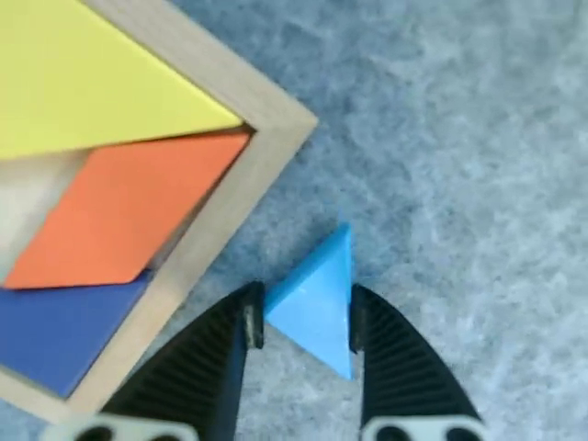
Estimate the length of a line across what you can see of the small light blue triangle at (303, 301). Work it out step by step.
Real span ~ 2.3 cm
Edges: (265, 301), (350, 301)
Apparent span = 350 - 265 = 85 px
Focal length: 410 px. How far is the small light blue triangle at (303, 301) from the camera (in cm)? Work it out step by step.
Depth = focal length * real span / apparent span = 410 * 2.3 / 85 = 11.1 cm
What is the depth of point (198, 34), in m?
0.086
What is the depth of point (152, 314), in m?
0.112
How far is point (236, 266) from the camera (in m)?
0.114
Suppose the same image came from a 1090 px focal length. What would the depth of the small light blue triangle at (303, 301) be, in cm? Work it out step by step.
Depth = focal length * real span / apparent span = 1090 * 2.3 / 85 = 29.5 cm
